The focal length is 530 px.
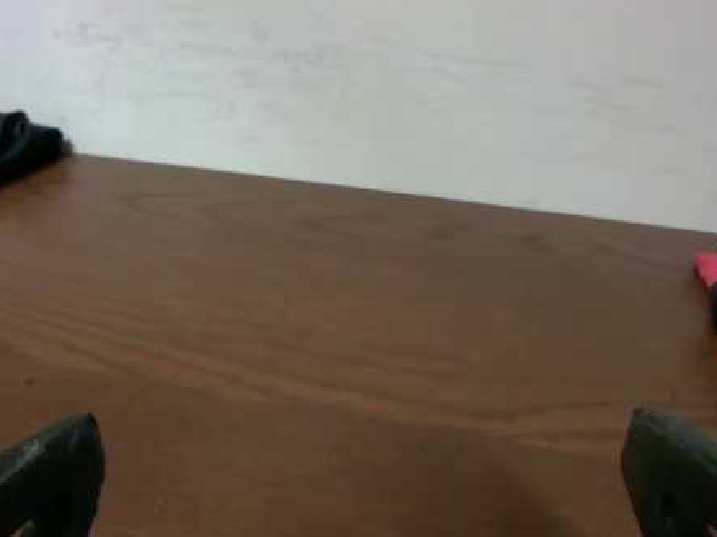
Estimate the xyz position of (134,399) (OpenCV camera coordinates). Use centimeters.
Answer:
(-13.6, 7.9, 32.2)

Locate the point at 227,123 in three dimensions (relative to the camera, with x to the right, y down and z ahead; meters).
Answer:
(-0.148, -0.165, 0.596)

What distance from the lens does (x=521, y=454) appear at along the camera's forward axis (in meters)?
0.309

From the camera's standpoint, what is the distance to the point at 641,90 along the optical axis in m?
0.504

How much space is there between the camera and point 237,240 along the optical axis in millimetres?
493

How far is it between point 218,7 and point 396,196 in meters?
0.272

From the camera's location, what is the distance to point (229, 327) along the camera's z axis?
0.386 m

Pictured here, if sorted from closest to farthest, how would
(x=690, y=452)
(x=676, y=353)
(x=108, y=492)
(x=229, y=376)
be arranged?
(x=690, y=452)
(x=108, y=492)
(x=229, y=376)
(x=676, y=353)

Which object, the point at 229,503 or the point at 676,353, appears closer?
the point at 229,503

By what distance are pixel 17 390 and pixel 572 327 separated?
38.9 cm

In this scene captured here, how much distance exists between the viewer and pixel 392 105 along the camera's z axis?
1.818ft

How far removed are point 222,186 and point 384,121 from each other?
193mm

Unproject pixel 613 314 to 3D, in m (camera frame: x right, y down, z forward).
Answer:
(0.210, 0.038, 0.436)

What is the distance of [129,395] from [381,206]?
33.5 centimetres

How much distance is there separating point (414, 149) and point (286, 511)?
16.04 inches

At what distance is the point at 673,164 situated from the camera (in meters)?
0.532

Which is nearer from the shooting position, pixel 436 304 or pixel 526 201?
pixel 436 304

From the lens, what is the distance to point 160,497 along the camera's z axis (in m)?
0.269

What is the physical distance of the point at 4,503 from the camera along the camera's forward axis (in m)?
0.073

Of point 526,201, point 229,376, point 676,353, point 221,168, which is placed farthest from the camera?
point 221,168

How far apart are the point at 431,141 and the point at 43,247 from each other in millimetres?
388

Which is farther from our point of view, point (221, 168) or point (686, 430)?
point (221, 168)

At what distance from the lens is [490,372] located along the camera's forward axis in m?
0.366
